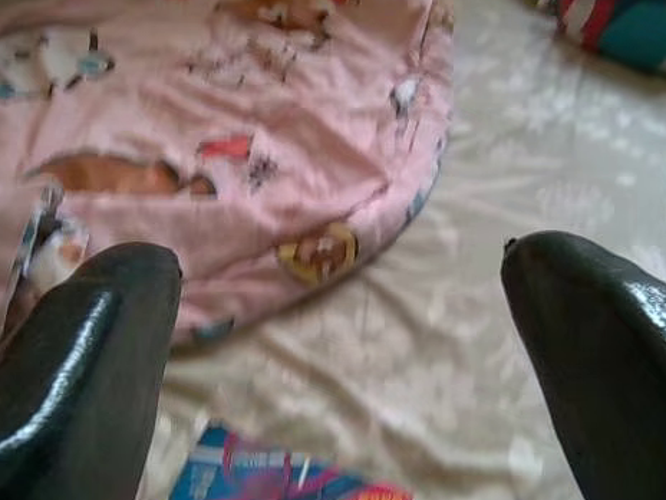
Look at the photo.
> The spot at (40, 0) — depth, in cm? Leave out the unit.
81.1
> The spot at (472, 410) — depth, in cm? Leave out the unit.
40.9
> The spot at (536, 154) — depth, in cm? Leave out the unit.
66.6
> The spot at (39, 216) — depth, in cm? Leave out the unit.
41.2
